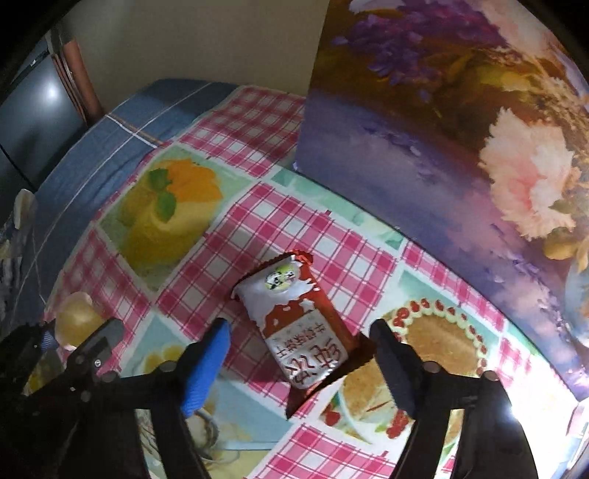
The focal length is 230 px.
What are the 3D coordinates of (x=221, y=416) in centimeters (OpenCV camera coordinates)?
(-4.6, 9.5, 10.8)

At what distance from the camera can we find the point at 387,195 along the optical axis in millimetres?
142

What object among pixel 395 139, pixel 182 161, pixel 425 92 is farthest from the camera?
pixel 182 161

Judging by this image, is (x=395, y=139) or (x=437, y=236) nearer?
(x=395, y=139)

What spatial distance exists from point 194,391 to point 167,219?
0.454 ft

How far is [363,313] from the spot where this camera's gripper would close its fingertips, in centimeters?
3.9

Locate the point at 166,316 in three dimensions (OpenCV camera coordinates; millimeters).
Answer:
(-88, 38, 129)

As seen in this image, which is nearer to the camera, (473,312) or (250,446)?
(250,446)

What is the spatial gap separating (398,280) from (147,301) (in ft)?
0.57

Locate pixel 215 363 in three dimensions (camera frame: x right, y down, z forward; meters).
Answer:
(-0.036, 0.044, 0.085)

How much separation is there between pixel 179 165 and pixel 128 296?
126 mm

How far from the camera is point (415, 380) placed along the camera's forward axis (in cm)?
6.4

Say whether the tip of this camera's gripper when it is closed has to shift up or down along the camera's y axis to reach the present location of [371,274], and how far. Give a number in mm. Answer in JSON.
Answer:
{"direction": "up", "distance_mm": 27}

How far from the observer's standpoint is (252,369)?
0.394 ft

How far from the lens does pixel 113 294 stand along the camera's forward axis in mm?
132

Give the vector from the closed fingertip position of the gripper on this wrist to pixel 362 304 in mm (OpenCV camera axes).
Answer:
(39, -9, 7)

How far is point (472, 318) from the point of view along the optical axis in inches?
5.18

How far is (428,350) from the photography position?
0.408 ft

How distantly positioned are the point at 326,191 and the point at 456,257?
11.1 centimetres

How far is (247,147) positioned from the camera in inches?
7.35

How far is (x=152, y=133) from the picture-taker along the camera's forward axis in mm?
204

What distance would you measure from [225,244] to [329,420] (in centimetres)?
13.2

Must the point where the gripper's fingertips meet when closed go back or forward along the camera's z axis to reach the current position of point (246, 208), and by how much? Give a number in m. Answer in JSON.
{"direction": "forward", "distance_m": 0.031}

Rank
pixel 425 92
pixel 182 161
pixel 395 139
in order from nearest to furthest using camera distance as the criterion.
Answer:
1. pixel 425 92
2. pixel 395 139
3. pixel 182 161

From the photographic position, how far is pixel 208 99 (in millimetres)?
228

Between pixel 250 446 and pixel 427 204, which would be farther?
pixel 427 204

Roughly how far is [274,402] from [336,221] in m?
0.13
